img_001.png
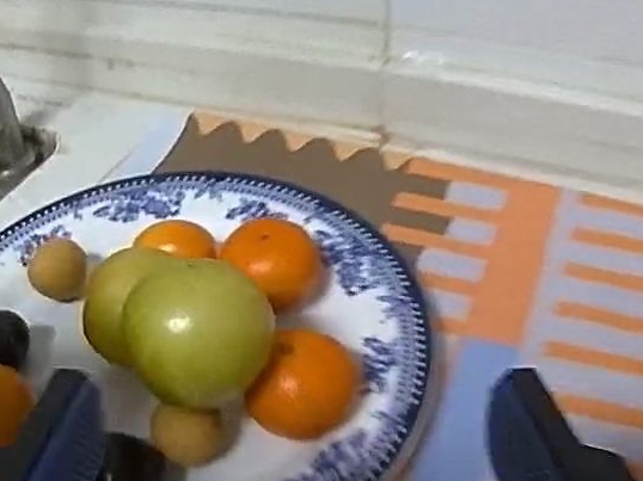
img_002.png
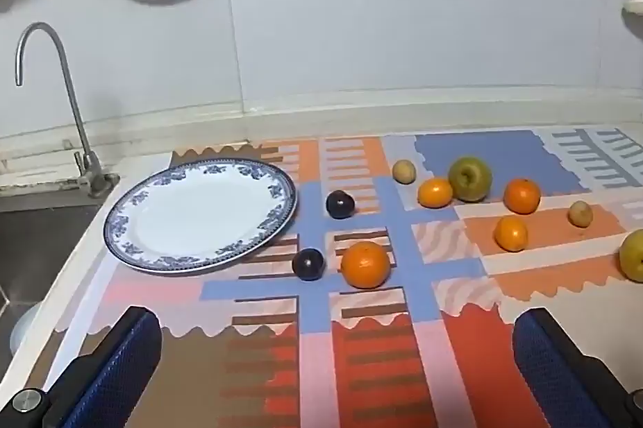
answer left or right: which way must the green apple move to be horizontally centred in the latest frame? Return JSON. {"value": "left"}
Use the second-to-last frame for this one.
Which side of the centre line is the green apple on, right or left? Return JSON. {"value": "left"}
